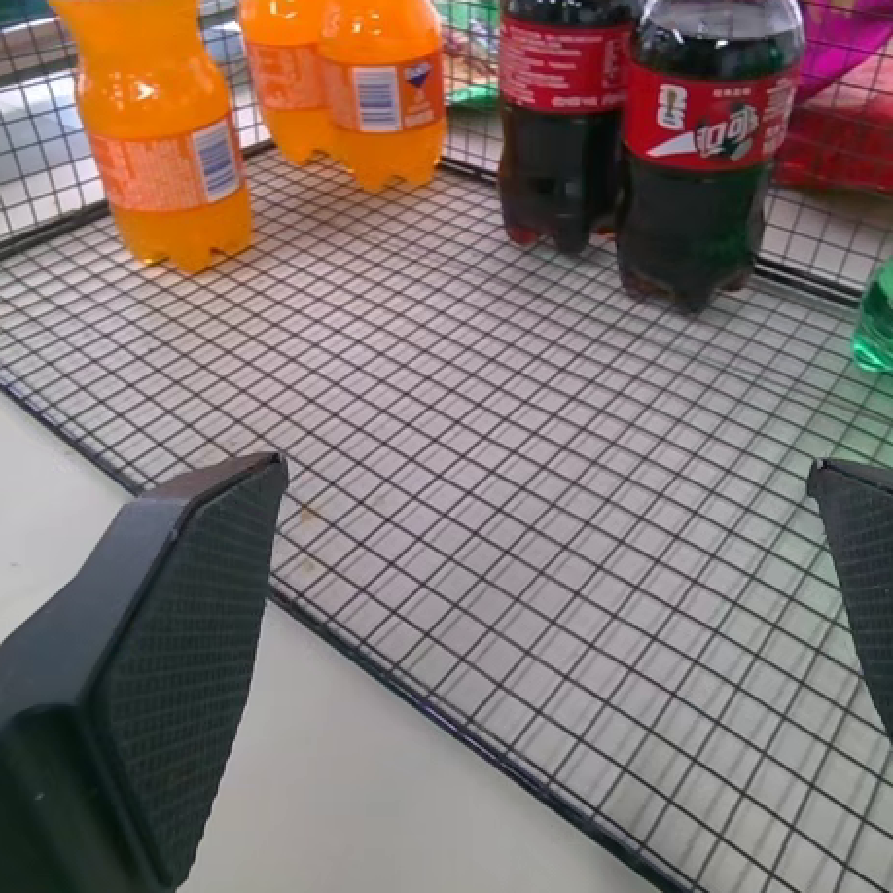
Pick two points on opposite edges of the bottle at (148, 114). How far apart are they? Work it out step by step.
Physical span ≈ 5.9 cm
Endpoints: (86, 133), (226, 92)
Span in the image = √((226 − 86)² + (133 − 92)²) = 146 px
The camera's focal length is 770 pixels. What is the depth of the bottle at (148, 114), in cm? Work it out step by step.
Depth = focal length × physical span ÷ span in the image = 770 × 5.9 ÷ 146 = 31.1 cm
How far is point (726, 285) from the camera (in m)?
0.33
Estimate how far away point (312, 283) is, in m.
0.35
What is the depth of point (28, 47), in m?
0.43
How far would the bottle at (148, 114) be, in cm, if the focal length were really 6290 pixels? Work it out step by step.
Depth = focal length × physical span ÷ span in the image = 6290 × 5.9 ÷ 146 = 254.2 cm
